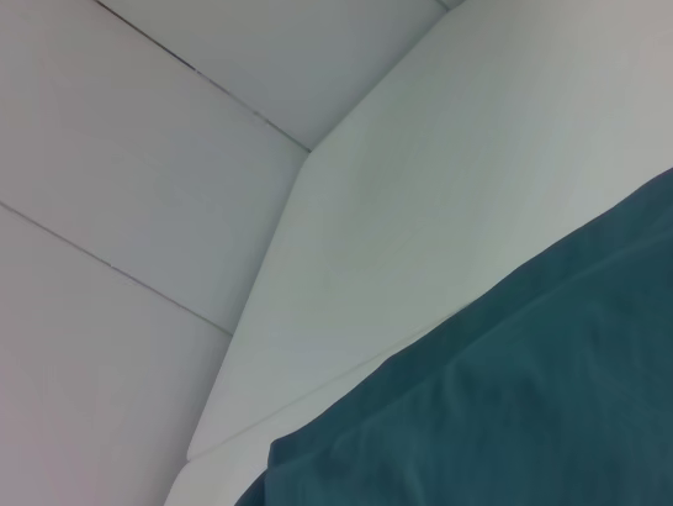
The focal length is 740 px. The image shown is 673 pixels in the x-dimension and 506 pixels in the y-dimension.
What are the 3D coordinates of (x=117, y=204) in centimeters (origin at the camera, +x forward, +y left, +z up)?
(111.0, 32.0, 7.1)

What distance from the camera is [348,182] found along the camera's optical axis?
1.026m

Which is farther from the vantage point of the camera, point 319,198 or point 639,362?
point 319,198

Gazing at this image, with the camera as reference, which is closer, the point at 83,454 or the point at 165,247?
the point at 83,454

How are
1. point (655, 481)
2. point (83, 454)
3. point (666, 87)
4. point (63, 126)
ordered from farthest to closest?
1. point (63, 126)
2. point (83, 454)
3. point (666, 87)
4. point (655, 481)

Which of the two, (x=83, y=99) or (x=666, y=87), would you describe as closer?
(x=666, y=87)

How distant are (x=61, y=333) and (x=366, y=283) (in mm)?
463

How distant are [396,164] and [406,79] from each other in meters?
0.223

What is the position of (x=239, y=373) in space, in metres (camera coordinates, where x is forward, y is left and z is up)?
(0.966, 0.125, -0.156)

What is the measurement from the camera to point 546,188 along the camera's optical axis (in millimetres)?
549

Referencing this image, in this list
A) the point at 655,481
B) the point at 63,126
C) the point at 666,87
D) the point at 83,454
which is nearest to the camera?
the point at 655,481

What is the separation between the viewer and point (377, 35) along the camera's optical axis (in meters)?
1.109

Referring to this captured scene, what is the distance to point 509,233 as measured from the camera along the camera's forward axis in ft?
1.833

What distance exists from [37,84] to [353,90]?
0.469m

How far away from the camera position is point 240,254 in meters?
1.189

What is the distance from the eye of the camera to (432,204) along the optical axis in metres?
0.724

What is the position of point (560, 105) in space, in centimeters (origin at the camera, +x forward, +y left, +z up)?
(60.6, -18.1, 11.9)

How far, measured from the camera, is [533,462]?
0.390 meters

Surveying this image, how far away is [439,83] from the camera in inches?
36.13

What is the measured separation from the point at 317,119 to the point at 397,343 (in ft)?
2.385

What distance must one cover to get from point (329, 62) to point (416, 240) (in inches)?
21.64

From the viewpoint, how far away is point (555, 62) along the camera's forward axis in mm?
661

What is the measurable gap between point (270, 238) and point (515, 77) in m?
0.601
